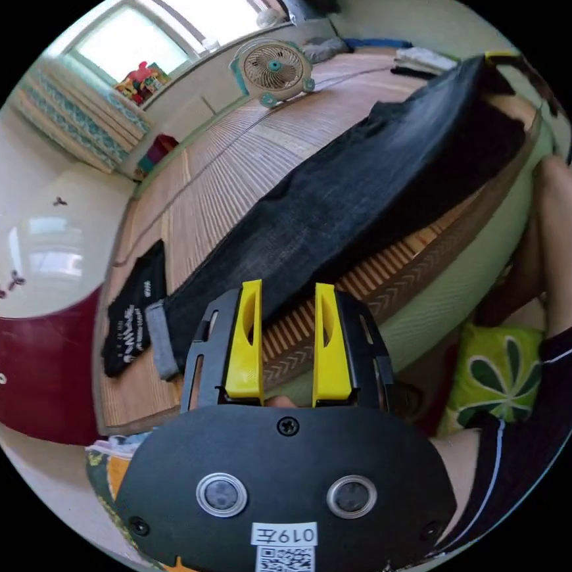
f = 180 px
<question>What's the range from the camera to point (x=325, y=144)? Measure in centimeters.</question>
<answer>36.4 centimetres</answer>
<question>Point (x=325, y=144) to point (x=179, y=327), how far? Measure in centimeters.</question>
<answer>54.1 centimetres</answer>
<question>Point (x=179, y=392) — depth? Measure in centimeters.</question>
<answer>31.5 centimetres</answer>
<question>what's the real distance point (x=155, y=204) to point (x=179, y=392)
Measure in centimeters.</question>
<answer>96.2 centimetres</answer>
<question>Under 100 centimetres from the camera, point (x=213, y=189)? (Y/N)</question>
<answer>Y</answer>
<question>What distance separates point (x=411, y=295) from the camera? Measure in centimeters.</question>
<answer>22.0 centimetres</answer>
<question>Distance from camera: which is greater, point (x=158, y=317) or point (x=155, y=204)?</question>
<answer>point (x=155, y=204)</answer>
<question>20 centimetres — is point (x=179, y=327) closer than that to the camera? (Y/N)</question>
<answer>N</answer>
